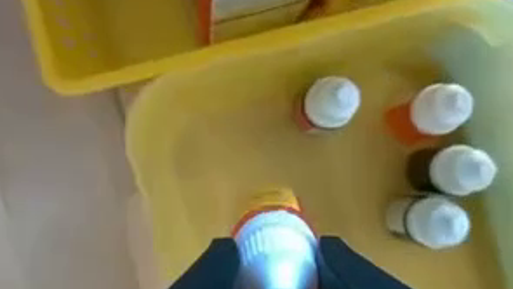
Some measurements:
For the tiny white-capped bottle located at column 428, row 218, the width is 1.8 cm.
